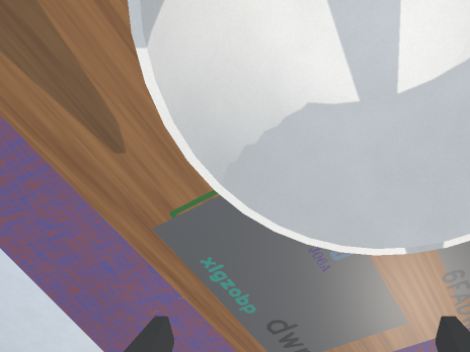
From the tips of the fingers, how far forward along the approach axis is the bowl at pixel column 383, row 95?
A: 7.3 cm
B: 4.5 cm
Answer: B
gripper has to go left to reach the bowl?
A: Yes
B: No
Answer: B
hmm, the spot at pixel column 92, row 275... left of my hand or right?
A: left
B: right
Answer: A
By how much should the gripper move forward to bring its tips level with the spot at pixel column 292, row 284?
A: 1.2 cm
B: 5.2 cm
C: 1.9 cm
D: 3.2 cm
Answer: B
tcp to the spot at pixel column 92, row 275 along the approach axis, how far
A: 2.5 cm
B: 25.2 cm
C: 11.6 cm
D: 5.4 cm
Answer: D
